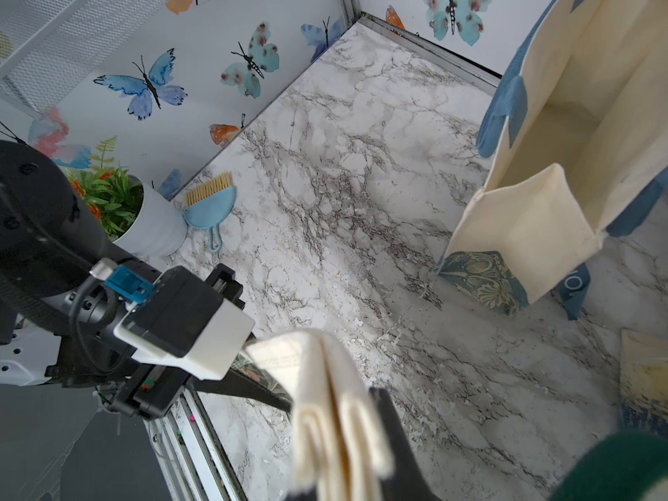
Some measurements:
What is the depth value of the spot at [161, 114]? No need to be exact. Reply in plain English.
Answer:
The camera is 0.59 meters from the spot at [161, 114].
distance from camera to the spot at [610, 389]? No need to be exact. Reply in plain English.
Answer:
I'd estimate 0.32 meters.
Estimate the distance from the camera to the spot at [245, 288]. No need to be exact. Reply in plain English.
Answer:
About 0.52 meters.
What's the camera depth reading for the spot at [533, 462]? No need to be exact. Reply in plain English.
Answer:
Roughly 0.32 meters.
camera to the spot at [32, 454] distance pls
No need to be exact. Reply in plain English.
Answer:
It's 0.54 meters away.
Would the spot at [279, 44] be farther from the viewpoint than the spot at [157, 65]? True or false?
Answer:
true
